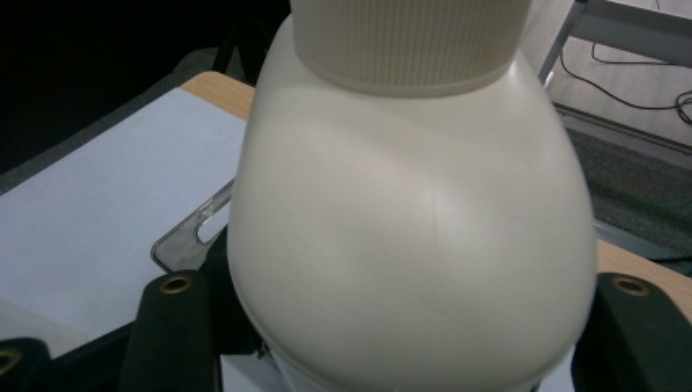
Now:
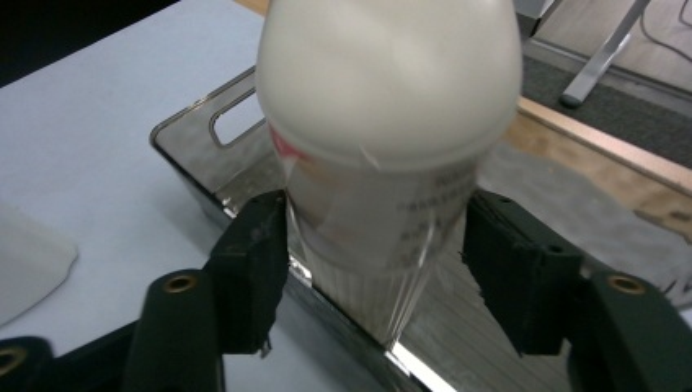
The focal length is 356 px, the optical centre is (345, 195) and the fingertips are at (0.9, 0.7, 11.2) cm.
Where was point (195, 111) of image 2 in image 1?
[183, 227]
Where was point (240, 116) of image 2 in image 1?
[217, 220]
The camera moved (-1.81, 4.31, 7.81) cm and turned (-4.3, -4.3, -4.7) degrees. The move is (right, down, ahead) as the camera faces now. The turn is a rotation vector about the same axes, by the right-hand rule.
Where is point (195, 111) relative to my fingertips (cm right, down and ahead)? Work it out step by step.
Same point in image 1: (183, 227)
Lens distortion: small
Without the rotation = (183, 227) rotated by (4.3, 4.3, 4.7) degrees = (214, 188)
Disparity in y = 188 - 111 = 77 px
Pixels from centre = 188 - 195 = -7 px
Depth = (focal length * move down - pixels from centre * move ahead) / disparity = (356 * 4.31 - (-7) * 7.81) / 77 = (1534.36 - (-54.67)) / 77 = 1589.03 / 77 = 20.6 cm
Right of the camera = (x - centre x) * depth / focal length = (195 - 345) * 20.6 / 356 = -8.7 cm
Down from the camera = (y - centre y) * depth / focal length = (111 - 195) * 20.6 / 356 = -4.9 cm
From the fingertips = (right, down, depth) - fingertips = (-8.7, -4.9, 20.6) - (0.9, 0.7, 11.2) = (-9.6, -5.6, 9.4) cm
If I closed now, would that point be between the fingertips? no
